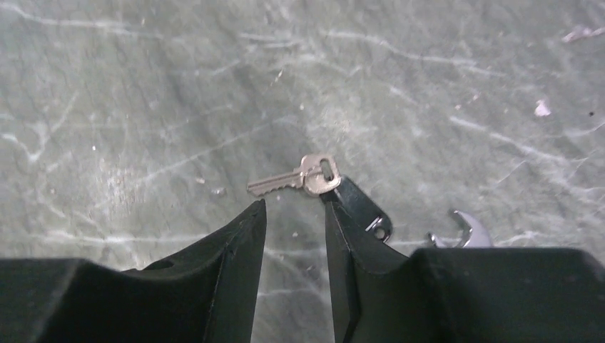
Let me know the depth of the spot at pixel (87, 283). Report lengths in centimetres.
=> 3.3 centimeters
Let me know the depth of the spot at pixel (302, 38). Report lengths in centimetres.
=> 20.9 centimeters
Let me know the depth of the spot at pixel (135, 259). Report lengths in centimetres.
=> 16.3 centimeters
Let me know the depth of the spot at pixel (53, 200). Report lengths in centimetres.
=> 16.7 centimeters
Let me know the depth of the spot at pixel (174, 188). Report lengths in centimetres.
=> 17.5 centimeters
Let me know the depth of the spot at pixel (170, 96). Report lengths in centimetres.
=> 18.9 centimeters
